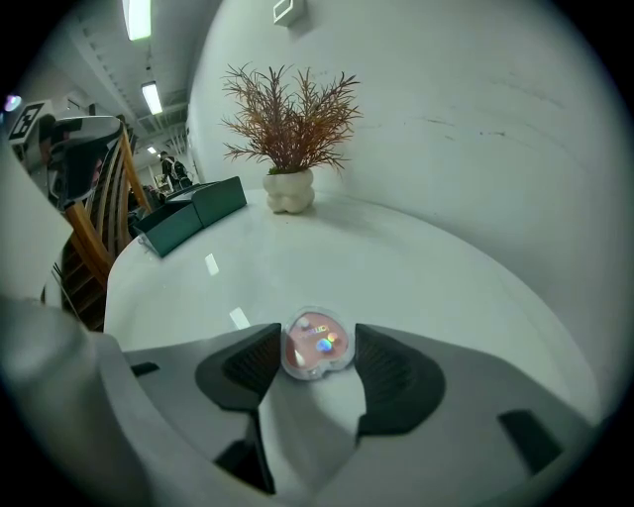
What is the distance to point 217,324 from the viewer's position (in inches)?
4.58

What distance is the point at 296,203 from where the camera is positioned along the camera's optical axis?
0.935ft

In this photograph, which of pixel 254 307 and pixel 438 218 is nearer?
pixel 254 307

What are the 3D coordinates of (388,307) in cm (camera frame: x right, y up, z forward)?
(6.5, -5.0, 12.0)

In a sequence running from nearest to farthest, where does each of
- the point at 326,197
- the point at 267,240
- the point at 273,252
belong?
the point at 273,252 → the point at 267,240 → the point at 326,197

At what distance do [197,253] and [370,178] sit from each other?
0.37m

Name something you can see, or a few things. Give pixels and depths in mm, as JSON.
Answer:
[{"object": "white pot", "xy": [289, 193], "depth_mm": 270}, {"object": "pink heart-shaped makeup compact", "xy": [318, 344], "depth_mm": 96}, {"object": "open dark green box", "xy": [192, 212], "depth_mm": 260}]

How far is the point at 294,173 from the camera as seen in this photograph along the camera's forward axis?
10.04 inches

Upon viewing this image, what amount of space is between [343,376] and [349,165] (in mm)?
375

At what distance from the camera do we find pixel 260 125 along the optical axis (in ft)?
0.70

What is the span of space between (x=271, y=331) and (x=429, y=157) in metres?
0.33

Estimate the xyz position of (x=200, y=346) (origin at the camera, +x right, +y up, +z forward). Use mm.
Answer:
(-62, -51, 60)

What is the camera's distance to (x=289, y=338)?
4.37 inches

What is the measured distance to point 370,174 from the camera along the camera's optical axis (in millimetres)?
292

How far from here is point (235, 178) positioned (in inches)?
13.18

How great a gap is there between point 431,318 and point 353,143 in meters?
0.34

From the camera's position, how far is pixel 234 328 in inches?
4.49

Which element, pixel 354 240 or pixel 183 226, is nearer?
pixel 354 240
